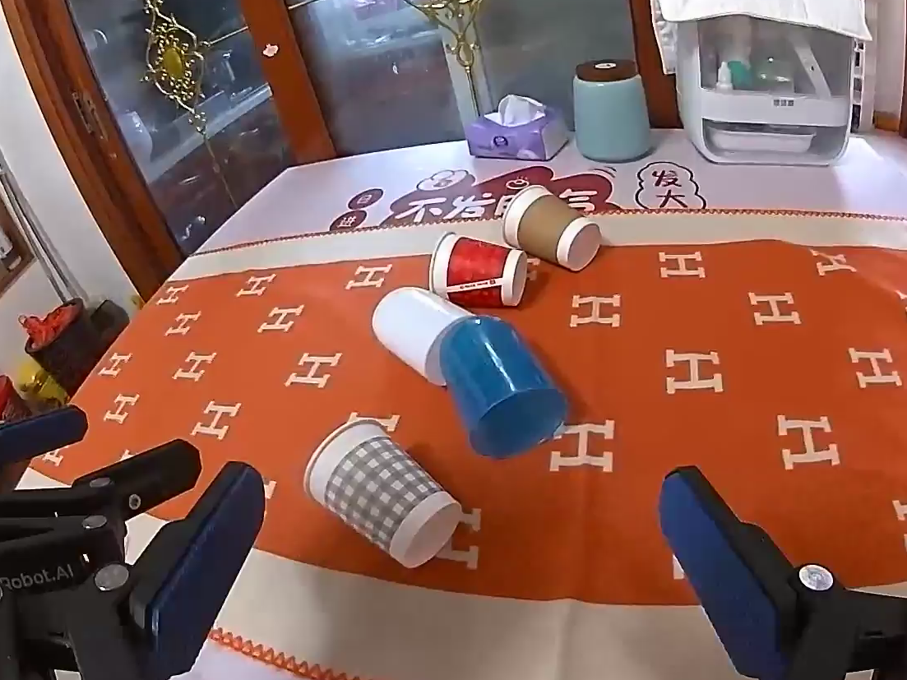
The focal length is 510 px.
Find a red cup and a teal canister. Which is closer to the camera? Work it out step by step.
Red cup: pixel (472, 273), depth: about 46.8 cm
Teal canister: pixel (609, 106), depth: about 63.6 cm
Comparison: 46.8 < 63.6
Closer to the camera: red cup
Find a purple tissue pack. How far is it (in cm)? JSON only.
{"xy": [536, 140], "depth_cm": 72.2}
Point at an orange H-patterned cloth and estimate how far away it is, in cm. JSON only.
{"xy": [842, 369], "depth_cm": 33.9}
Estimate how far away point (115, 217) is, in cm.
121.1
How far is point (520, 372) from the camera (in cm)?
34.7
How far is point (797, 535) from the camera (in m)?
0.260
